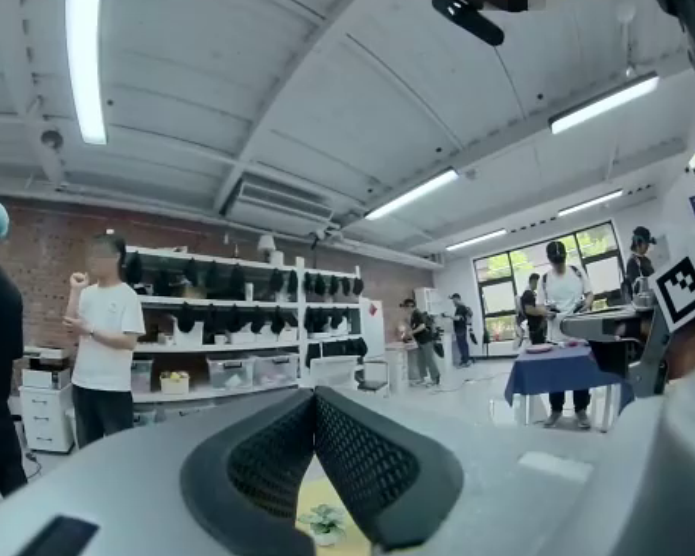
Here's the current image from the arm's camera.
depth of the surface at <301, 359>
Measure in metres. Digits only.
2.53
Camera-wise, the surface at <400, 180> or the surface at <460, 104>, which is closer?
surface at <460, 104>
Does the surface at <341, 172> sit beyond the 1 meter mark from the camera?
yes
